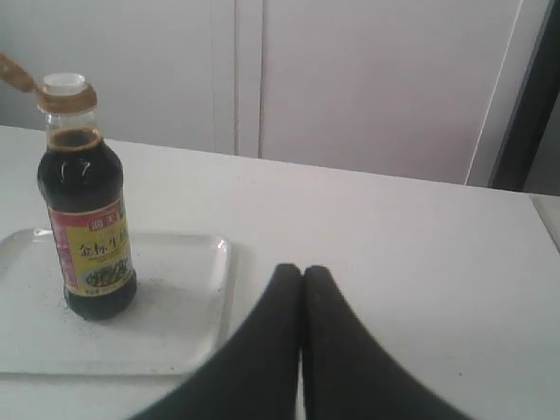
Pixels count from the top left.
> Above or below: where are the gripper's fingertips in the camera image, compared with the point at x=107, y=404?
above
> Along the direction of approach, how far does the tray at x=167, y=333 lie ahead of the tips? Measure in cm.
roughly 27.1 cm
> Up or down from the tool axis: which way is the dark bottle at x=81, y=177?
down
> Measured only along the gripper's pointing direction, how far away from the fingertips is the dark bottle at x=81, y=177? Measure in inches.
roughly 10.1 in
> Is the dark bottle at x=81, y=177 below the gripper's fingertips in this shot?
no
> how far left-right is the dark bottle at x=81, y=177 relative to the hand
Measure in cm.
17.6 cm left
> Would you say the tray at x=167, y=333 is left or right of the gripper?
left
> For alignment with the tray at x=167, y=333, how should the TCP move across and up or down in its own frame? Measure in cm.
12.6 cm left, 22.8 cm down
